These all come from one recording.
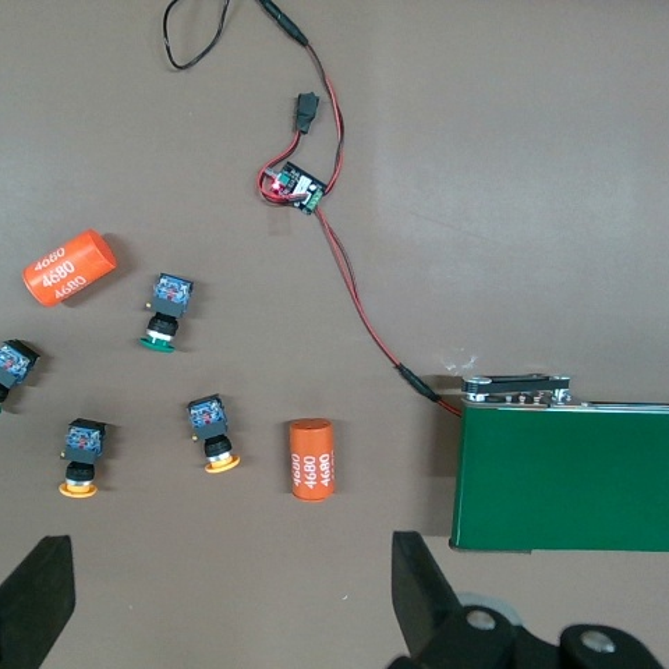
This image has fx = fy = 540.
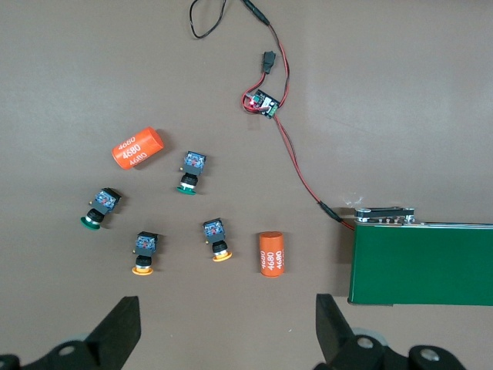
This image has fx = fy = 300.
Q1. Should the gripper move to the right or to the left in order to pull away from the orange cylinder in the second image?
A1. right

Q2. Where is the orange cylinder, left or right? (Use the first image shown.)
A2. left

